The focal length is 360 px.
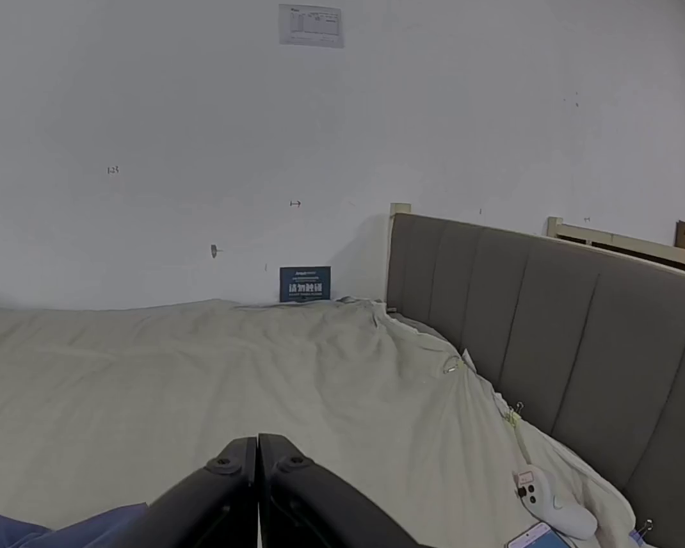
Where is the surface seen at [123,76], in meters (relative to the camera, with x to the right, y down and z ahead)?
(-0.684, -0.668, 0.930)

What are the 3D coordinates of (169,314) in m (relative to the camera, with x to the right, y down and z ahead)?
(-0.516, 0.123, 1.000)

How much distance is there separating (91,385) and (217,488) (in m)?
0.68

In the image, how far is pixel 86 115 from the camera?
91.7 centimetres

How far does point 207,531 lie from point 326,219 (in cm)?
119.6

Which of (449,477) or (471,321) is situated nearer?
(449,477)

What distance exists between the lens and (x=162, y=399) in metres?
0.56

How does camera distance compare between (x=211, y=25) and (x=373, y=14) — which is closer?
(x=211, y=25)

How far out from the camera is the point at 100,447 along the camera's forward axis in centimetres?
40.7

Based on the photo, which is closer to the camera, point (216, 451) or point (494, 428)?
point (216, 451)

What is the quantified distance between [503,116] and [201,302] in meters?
1.38

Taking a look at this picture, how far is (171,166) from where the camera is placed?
3.432 ft

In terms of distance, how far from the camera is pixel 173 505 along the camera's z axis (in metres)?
0.06

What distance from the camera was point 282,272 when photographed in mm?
1226

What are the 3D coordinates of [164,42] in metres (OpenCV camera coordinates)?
(-0.548, -0.782, 0.944)

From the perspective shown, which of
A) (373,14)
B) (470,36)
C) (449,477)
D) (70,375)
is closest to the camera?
(449,477)

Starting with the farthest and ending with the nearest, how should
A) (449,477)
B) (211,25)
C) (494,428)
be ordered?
(211,25) → (494,428) → (449,477)

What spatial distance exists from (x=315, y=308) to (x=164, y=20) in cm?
109.8

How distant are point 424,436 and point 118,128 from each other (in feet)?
3.94

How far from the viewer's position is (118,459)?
1.294ft

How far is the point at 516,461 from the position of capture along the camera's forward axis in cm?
45.4

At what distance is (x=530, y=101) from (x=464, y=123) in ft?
1.31

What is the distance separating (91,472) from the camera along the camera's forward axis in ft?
1.17
